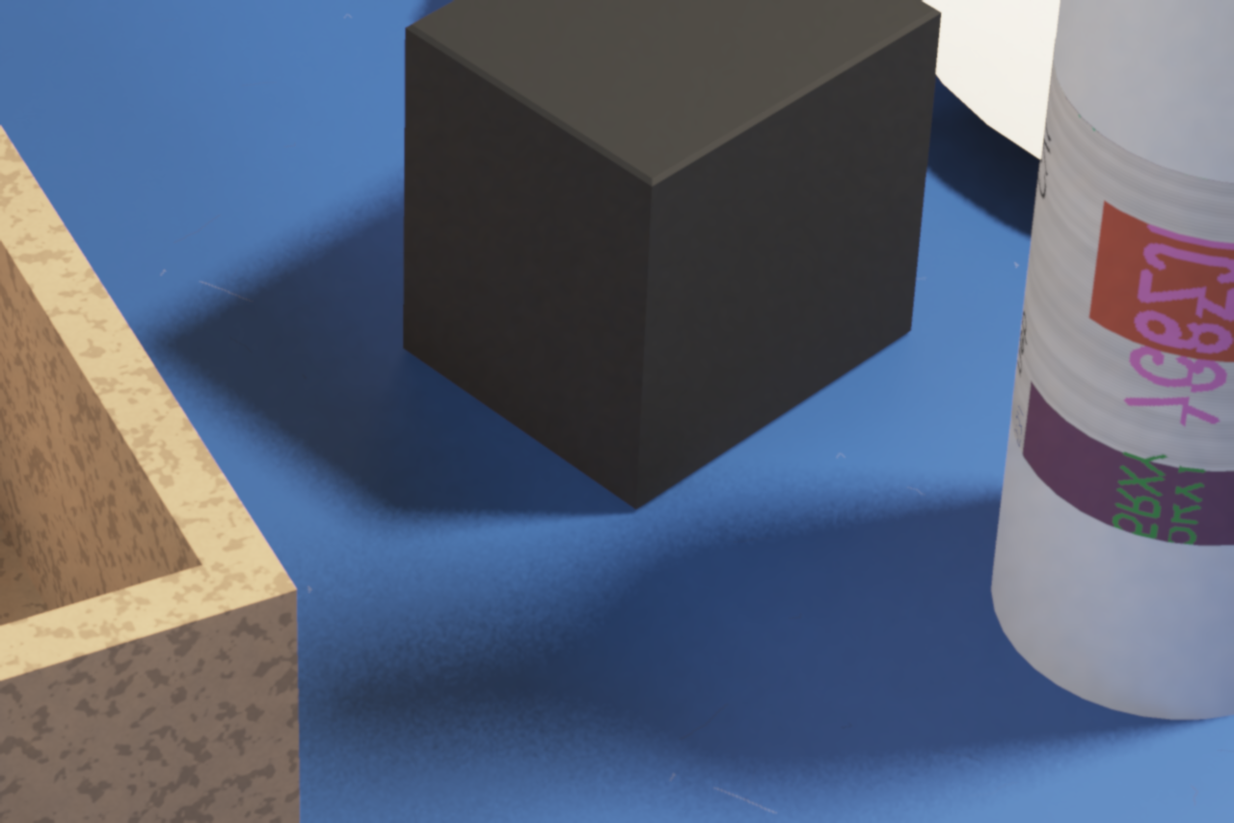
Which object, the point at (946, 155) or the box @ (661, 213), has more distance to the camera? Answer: the point at (946, 155)
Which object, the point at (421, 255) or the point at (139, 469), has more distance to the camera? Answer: the point at (421, 255)
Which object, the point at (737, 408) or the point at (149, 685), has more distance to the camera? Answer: the point at (737, 408)
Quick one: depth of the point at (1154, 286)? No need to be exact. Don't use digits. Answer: seventy-five centimetres
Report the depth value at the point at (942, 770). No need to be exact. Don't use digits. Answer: eighty centimetres
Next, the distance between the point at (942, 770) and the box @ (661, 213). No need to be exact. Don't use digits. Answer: ten centimetres
